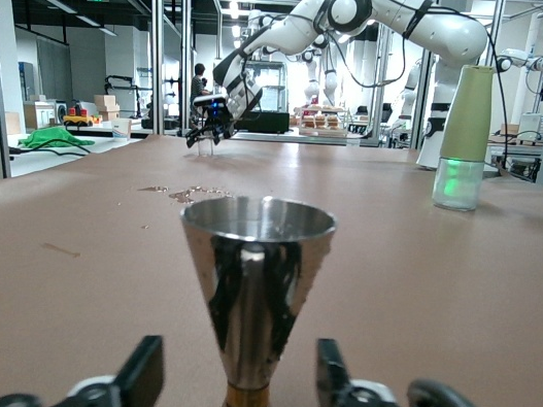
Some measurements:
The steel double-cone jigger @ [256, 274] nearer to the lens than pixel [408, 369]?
Yes
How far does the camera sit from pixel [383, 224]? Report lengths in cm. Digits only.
56.4
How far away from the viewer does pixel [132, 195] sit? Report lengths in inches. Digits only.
25.9
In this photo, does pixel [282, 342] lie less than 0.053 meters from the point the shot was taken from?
No
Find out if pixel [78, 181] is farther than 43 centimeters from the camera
Yes
